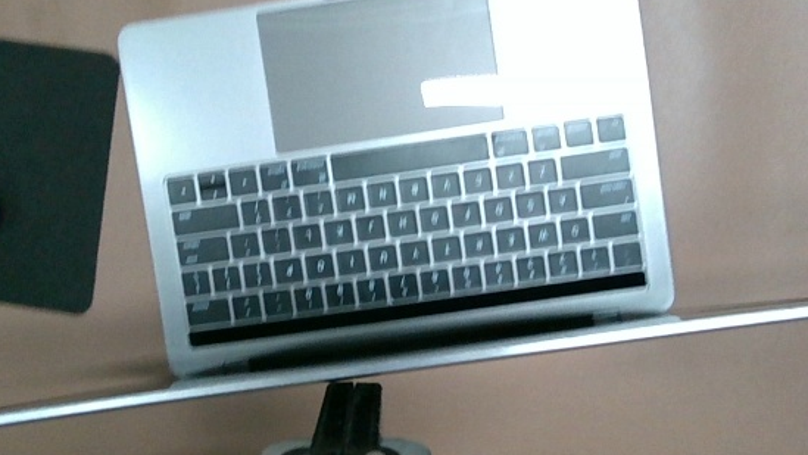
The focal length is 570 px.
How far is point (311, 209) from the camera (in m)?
0.336
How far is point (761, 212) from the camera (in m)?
0.334
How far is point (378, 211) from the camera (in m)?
0.336
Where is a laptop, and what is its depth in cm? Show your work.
Location: (387, 170)
Edges: (145, 207), (653, 130)
Apparent size = √((653 - 145)² + (207 - 130)²) = 514 px
Real size ≈ 30.3 cm
Depth = focal length · real size / apparent size = 570 · 30.3 / 514 = 33.6 cm
